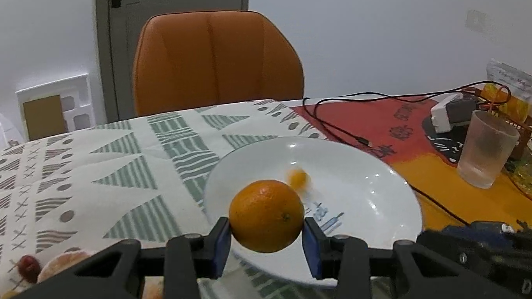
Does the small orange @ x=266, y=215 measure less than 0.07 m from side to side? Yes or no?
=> Yes.
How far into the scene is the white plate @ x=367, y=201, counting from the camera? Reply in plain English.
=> The distance from the camera to the white plate @ x=367, y=201 is 0.289 m.
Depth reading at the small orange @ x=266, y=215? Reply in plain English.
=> As far as I can tell, the small orange @ x=266, y=215 is 0.124 m from the camera.
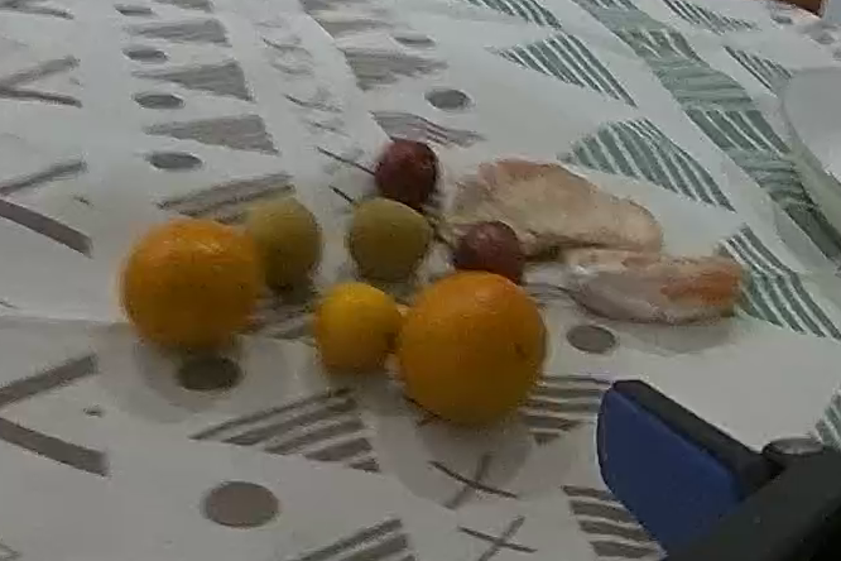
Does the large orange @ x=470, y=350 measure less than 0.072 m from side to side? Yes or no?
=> Yes.
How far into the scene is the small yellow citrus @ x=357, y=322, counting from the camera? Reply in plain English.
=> The distance from the camera to the small yellow citrus @ x=357, y=322 is 0.256 m.
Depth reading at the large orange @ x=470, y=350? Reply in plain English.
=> As far as I can tell, the large orange @ x=470, y=350 is 0.238 m from the camera.
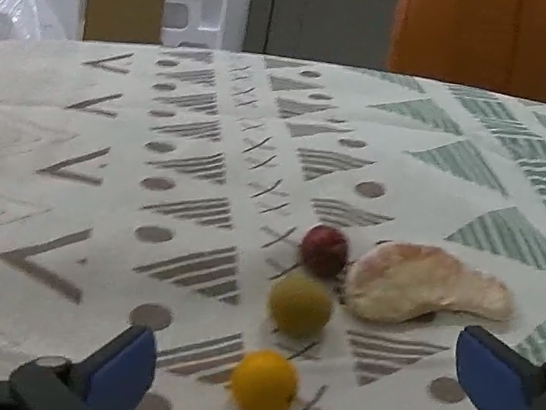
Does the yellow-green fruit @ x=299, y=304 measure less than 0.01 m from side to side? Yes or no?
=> No.
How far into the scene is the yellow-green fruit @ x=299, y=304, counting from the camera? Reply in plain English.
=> The distance from the camera to the yellow-green fruit @ x=299, y=304 is 0.231 m.
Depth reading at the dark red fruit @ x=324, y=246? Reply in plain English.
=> As far as I can tell, the dark red fruit @ x=324, y=246 is 0.263 m from the camera.
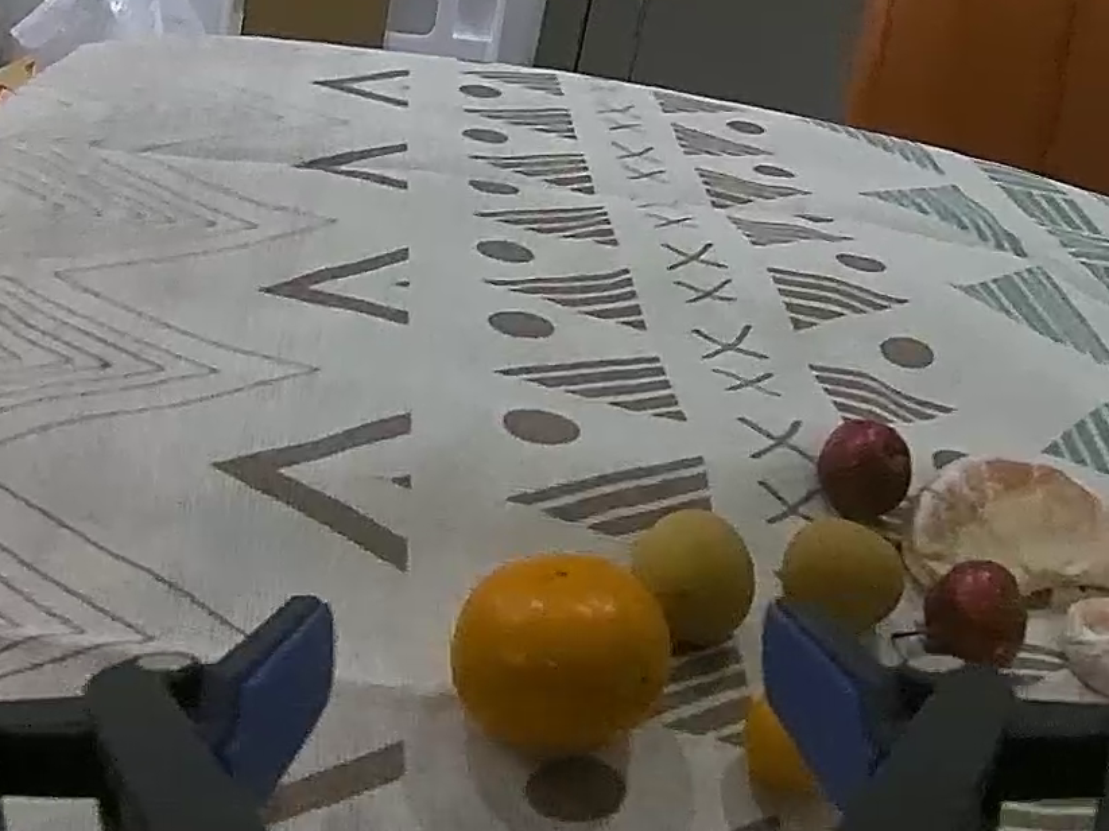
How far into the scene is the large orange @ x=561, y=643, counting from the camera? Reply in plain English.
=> The distance from the camera to the large orange @ x=561, y=643 is 0.165 m.
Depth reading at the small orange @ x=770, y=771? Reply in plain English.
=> As far as I can tell, the small orange @ x=770, y=771 is 0.174 m from the camera.
